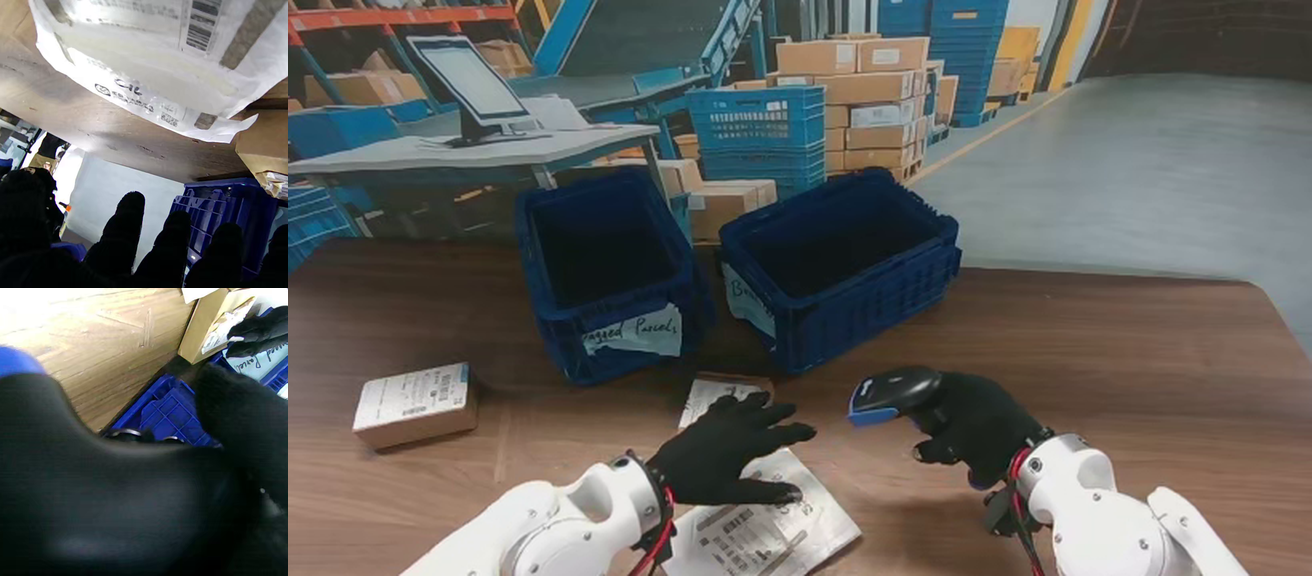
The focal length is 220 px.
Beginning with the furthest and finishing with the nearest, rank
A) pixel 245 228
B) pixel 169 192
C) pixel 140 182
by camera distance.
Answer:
1. pixel 140 182
2. pixel 169 192
3. pixel 245 228

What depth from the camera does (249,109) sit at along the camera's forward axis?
150 millimetres

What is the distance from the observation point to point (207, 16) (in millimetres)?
88

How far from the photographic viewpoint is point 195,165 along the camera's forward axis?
360 millimetres

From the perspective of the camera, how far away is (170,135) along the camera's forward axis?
0.272 meters

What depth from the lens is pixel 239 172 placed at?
28.9 cm

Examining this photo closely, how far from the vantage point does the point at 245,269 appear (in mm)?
224

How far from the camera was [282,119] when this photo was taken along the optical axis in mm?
132

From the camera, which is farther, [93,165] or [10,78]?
[93,165]

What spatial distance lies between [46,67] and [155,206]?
61.8 cm

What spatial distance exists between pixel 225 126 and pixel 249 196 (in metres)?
0.160

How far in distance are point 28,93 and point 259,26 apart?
0.401 meters

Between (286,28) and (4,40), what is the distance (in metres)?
0.244

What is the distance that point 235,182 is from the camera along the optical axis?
285 mm

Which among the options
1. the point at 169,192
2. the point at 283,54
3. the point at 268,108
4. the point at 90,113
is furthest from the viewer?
the point at 169,192

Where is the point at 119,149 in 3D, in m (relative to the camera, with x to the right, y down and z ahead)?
(-0.060, 0.015, 0.555)

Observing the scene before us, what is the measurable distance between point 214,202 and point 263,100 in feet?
0.682

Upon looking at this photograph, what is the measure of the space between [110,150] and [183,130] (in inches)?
19.13

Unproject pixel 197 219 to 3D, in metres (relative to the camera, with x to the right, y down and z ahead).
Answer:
(0.086, 0.121, 0.340)

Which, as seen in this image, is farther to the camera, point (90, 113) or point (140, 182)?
point (140, 182)

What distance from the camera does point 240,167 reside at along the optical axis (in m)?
0.268

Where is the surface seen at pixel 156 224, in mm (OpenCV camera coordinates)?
(45, 273, 733)

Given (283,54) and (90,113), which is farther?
(90,113)
